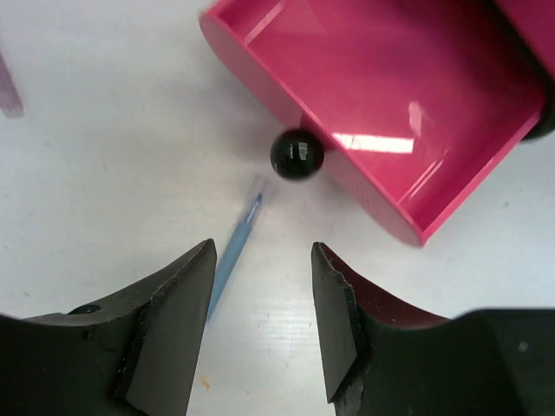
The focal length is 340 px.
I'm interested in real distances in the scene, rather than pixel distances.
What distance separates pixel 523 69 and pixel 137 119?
0.838ft

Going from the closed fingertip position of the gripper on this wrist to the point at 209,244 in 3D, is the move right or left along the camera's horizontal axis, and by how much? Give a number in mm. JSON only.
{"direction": "left", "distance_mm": 22}

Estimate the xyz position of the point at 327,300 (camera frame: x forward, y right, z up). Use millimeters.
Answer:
(108, 16, -28)

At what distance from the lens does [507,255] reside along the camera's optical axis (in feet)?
1.029

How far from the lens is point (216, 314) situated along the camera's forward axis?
0.254 metres

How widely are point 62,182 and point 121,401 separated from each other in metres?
0.216

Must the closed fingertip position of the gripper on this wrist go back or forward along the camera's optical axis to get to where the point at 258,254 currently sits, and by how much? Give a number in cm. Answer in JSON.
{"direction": "forward", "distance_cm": 11.4}

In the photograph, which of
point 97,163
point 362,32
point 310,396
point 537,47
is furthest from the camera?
point 310,396

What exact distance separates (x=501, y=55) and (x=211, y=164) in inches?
8.17

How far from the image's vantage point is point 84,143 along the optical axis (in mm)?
240

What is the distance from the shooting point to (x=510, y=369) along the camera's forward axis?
3.1 centimetres

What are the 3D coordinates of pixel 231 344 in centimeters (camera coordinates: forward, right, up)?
(25.5, -3.5, -9.9)

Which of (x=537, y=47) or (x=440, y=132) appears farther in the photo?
(x=440, y=132)

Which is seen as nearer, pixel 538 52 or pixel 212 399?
pixel 538 52

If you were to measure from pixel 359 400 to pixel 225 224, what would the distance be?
19.6 centimetres

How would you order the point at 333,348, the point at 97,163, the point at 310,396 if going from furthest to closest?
the point at 310,396 → the point at 97,163 → the point at 333,348

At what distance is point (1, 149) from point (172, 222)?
12.3 cm

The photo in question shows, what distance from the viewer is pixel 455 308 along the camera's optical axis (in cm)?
29.8

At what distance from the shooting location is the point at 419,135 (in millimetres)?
219

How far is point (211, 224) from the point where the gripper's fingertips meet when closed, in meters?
0.116

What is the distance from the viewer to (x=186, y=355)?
0.103 m

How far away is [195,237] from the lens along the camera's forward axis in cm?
25.3

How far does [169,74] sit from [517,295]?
36.0cm

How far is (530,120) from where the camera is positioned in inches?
7.74

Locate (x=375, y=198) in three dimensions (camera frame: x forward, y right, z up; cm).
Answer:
(18.9, 5.5, 0.8)

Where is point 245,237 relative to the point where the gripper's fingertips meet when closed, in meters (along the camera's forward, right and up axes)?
(0.109, -0.018, -0.002)

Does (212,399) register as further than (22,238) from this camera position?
Yes
